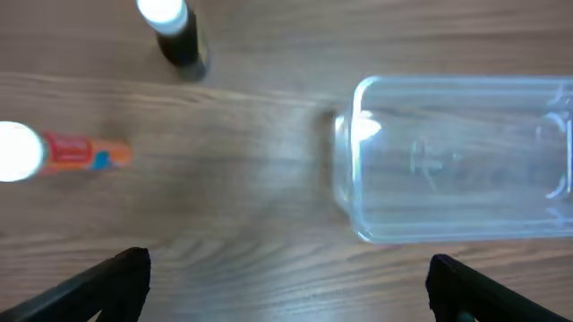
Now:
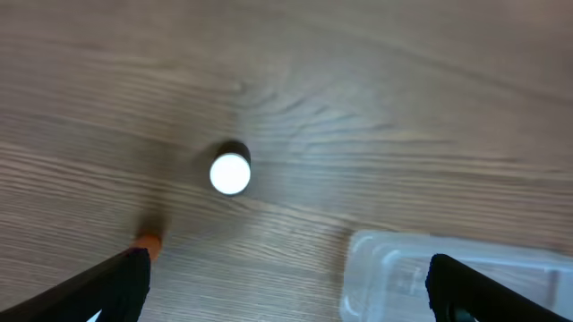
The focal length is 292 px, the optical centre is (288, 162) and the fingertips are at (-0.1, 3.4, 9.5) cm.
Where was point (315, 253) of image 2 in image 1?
[298, 140]
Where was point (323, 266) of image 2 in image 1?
[309, 153]
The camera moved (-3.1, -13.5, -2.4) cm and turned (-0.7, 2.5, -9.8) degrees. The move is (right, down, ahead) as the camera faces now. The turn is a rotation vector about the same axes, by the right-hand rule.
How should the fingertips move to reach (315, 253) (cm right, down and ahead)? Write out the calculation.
Match in image 1: (298, 140)
Lens distortion: small
Corrected for the turn = (298, 140) rotated by (0.7, -2.5, 9.8) degrees = (289, 137)
Parallax in y = 137 - 253 = -116 px
Pixels from centre = 137 - 162 = -25 px
Depth = (focal length * move down - pixels from centre * move ahead) / parallax = (292 * (-13.5) - (-25) * (-2.4)) / (-116) = (-3942 - 60) / (-116) = -4002 / (-116) = 34.5 cm
Right of the camera = (x - centre x) * depth / focal length = (315 - 288) * 34.5 / 292 = 3.2 cm
Down from the camera = (y - centre y) * depth / focal length = (253 - 162) * 34.5 / 292 = 10.8 cm
Offset = (right, down, depth) - fingertips = (3.2, 10.8, 34.5) - (-0.1, 3.4, 9.5) = (3.3, 7.4, 25.0) cm
Between the fingers? no
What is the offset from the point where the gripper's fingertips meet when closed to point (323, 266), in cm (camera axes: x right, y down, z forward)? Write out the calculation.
Match in image 1: (309, 153)
Lens distortion: small
Corrected for the turn = (309, 153) rotated by (0.7, -2.5, 9.8) degrees = (298, 152)
Parallax in y = 152 - 266 = -114 px
Pixels from centre = 152 - 162 = -10 px
Depth = (focal length * move down - pixels from centre * move ahead) / parallax = (292 * (-13.5) - (-10) * (-2.4)) / (-114) = (-3942 - 24) / (-114) = -3966 / (-114) = 34.8 cm
Right of the camera = (x - centre x) * depth / focal length = (323 - 288) * 34.8 / 292 = 4.2 cm
Down from the camera = (y - centre y) * depth / focal length = (266 - 162) * 34.8 / 292 = 12.4 cm
Offset = (right, down, depth) - fingertips = (4.2, 12.4, 34.8) - (-0.1, 3.4, 9.5) = (4.3, 9.0, 25.3) cm
Between the fingers? no
